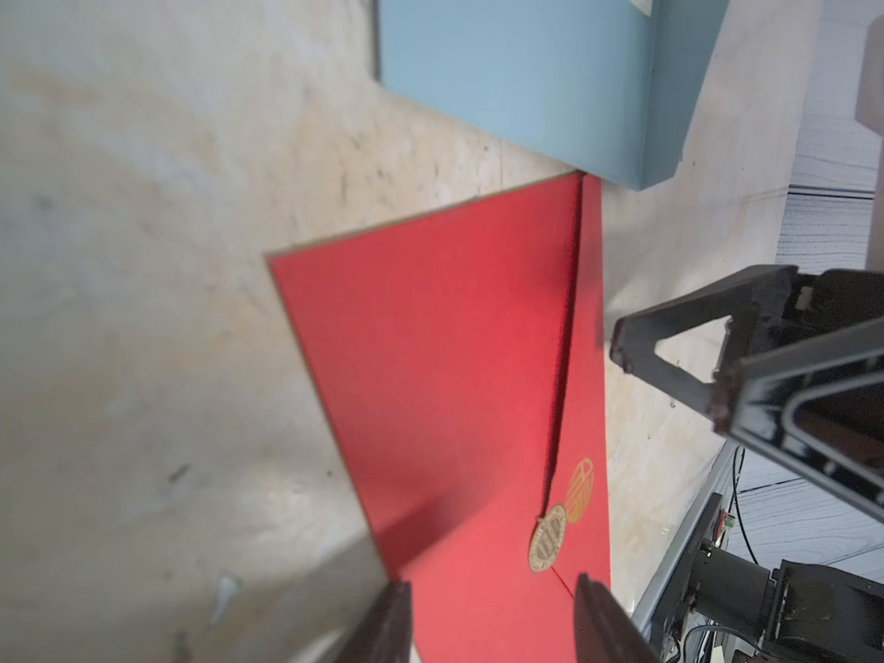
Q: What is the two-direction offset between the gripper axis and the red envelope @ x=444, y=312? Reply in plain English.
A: 0.9 cm left and 6.0 cm up to line up with the red envelope.
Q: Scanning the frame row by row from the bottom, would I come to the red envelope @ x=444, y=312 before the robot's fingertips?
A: No.
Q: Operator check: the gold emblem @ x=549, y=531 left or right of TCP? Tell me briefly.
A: Right.
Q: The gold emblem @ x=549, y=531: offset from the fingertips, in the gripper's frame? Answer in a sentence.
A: The hand-frame displacement from the fingertips to the gold emblem @ x=549, y=531 is 2.5 cm right, 2.9 cm down and 4.4 cm forward.
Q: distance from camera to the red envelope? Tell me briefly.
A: 8.6 cm.
